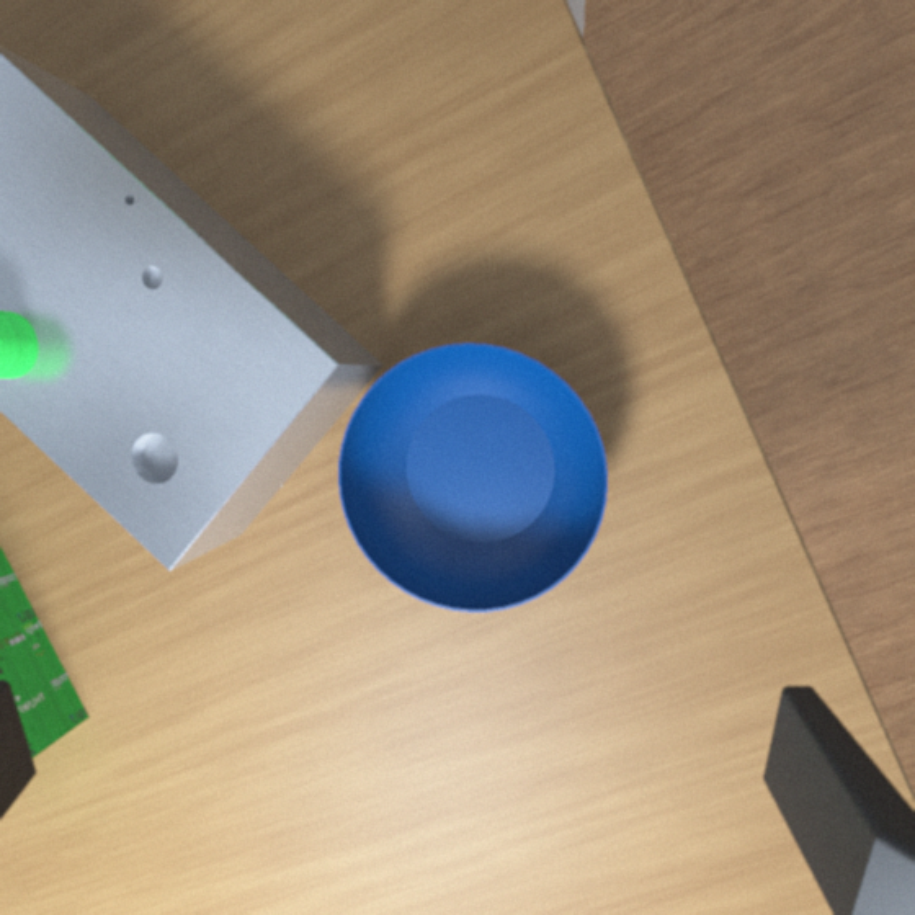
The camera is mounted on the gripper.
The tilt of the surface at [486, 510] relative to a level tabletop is 0 deg.
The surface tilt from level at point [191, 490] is 0 deg.
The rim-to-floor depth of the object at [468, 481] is 3.4cm.
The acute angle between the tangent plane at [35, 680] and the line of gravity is 0 deg.
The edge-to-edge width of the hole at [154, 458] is 2.2cm.
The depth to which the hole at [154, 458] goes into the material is 0.8cm.
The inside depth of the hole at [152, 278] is 0.5cm.
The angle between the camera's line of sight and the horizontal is 78 deg.
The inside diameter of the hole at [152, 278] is 0.9cm.
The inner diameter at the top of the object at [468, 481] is 11.5cm.
